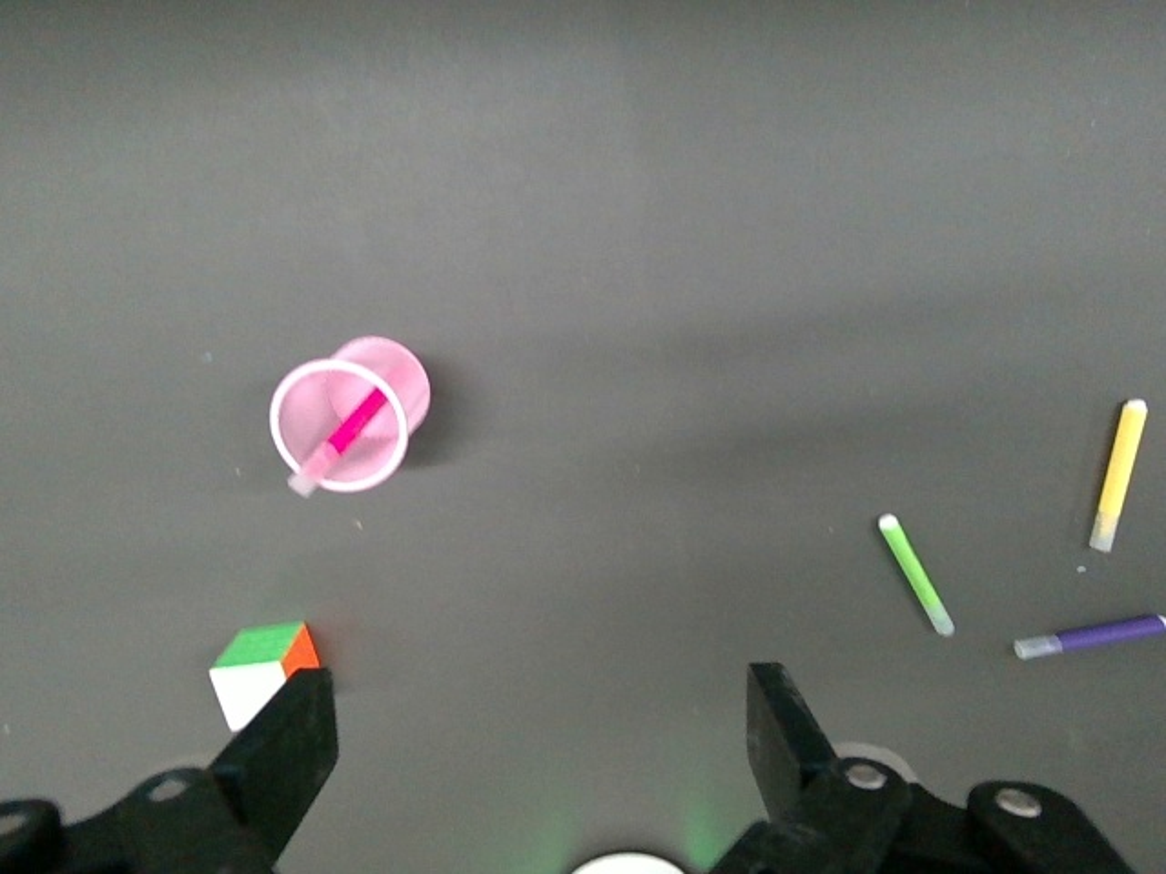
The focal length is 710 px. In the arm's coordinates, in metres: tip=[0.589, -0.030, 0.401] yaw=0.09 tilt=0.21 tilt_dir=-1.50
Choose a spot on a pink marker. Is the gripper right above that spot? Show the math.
Pink marker: pixel (305, 481)
Spot straight below the gripper: (576, 369)
Error right in the picture ≈ -0.181 m
Error up in the picture ≈ -0.053 m
Picture right, in the arm's axes = (cos(yaw), sin(yaw)) = (cos(0.09), sin(0.09)) = (0.996, 0.090)
Picture up, in the arm's axes = (-sin(yaw), cos(yaw)) = (-0.090, 0.996)
Move = error right × picture right + error up × picture up = -0.181 × (0.996, 0.090) + (-0.053) × (-0.090, 0.996) = (-0.176, -0.069) m
Goal = tip + move = (0.589, -0.030) + (-0.176, -0.069) = (0.413, -0.099) m
Distance to move = √((-0.176)² + (-0.069)²) = 0.189 m
Lined up (within 0.02 m)? 0.189 ≥ 0.02, so no
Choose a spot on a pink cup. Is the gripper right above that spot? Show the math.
Pink cup: pixel (317, 396)
Spot straight below the gripper: (576, 369)
Error right in the picture ≈ -0.190 m
Error up in the picture ≈ -0.008 m
Picture right, in the arm's axes = (cos(yaw), sin(yaw)) = (cos(0.09), sin(0.09)) = (0.996, 0.090)
Picture up, in the arm's axes = (-sin(yaw), cos(yaw)) = (-0.090, 0.996)
Move = error right × picture right + error up × picture up = -0.190 × (0.996, 0.090) + (-0.008) × (-0.090, 0.996) = (-0.189, -0.025) m
Goal = tip + move = (0.589, -0.030) + (-0.189, -0.025) = (0.400, -0.055) m
Distance to move = √((-0.189)² + (-0.025)²) = 0.191 m
Lined up (within 0.02 m)? 0.191 ≥ 0.02, so no
